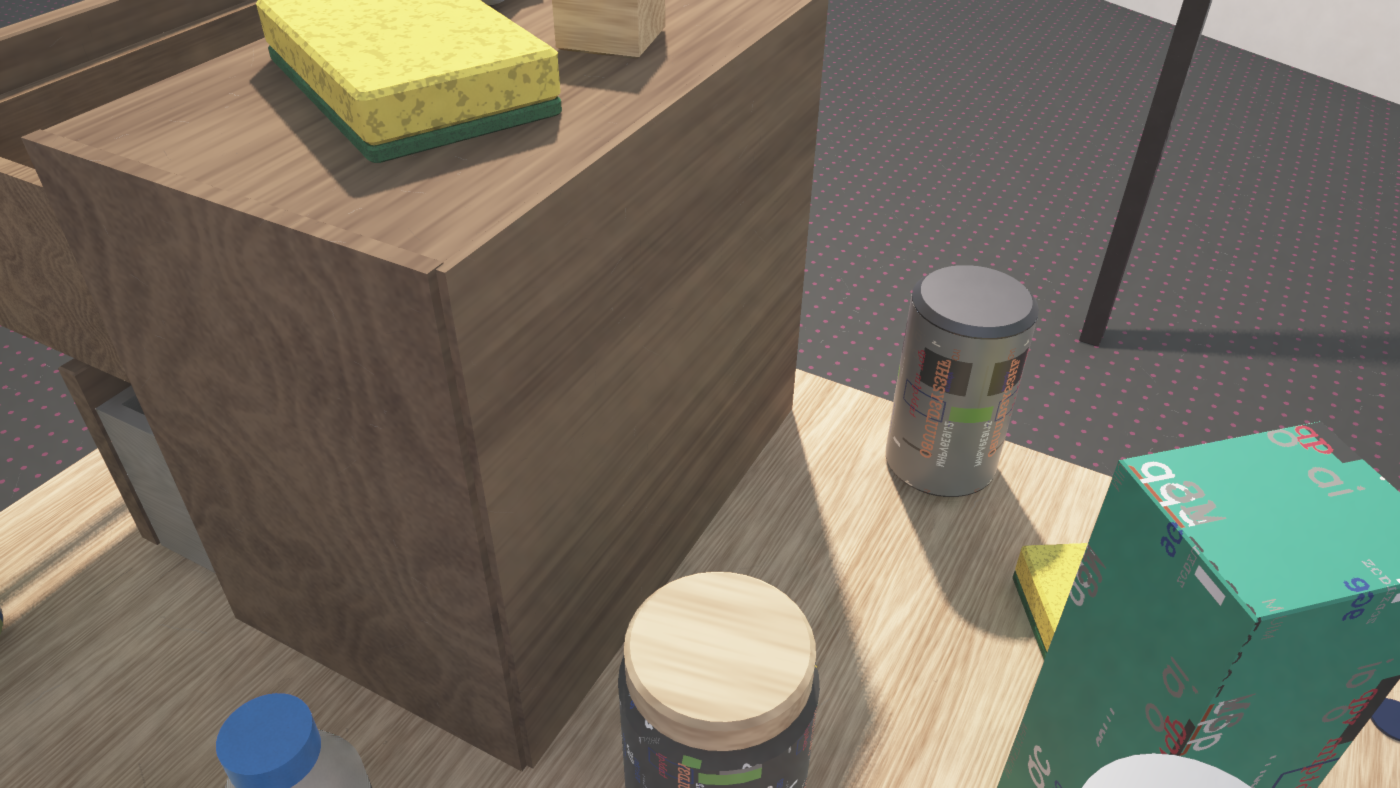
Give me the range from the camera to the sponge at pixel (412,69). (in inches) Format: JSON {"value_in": 13.4}
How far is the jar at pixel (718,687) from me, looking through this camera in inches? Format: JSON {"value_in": 12.6}
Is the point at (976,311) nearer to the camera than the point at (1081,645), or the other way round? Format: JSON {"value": "point at (1081,645)"}
